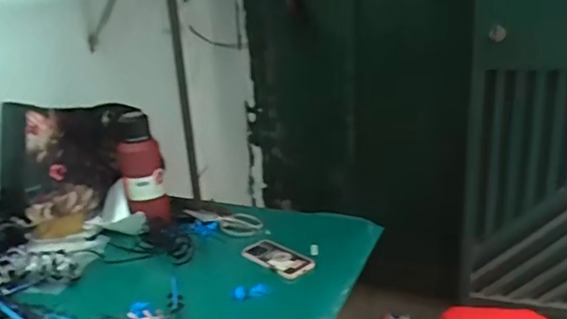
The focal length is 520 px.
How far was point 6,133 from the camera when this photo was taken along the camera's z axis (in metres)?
1.161

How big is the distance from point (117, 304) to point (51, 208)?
0.284m

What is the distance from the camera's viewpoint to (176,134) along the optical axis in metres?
1.406

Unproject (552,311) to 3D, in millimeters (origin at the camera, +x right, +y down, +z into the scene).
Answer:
(839, 473, 1633)

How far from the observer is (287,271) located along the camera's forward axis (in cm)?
107.6

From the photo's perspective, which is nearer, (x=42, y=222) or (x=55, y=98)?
(x=42, y=222)

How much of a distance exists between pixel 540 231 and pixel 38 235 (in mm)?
1421

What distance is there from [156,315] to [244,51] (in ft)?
4.362

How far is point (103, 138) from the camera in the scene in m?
1.326

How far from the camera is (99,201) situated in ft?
4.294

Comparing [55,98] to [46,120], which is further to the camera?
[55,98]

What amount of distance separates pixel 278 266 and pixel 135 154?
1.392 ft

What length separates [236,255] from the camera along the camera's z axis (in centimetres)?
120.3

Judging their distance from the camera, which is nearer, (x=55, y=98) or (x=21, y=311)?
(x=21, y=311)

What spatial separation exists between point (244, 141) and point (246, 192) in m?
0.227

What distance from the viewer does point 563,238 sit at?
1.600 meters

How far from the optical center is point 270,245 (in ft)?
3.827

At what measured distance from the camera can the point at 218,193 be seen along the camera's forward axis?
7.105ft

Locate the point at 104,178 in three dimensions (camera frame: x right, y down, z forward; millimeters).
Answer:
(-443, 47, 1295)

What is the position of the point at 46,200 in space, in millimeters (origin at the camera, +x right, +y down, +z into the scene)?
(-535, 92, 1183)

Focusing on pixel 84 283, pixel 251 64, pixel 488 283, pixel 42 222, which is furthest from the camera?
pixel 251 64

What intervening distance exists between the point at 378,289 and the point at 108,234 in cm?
125.3

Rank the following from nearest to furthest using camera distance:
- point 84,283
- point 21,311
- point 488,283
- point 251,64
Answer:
point 21,311, point 84,283, point 488,283, point 251,64
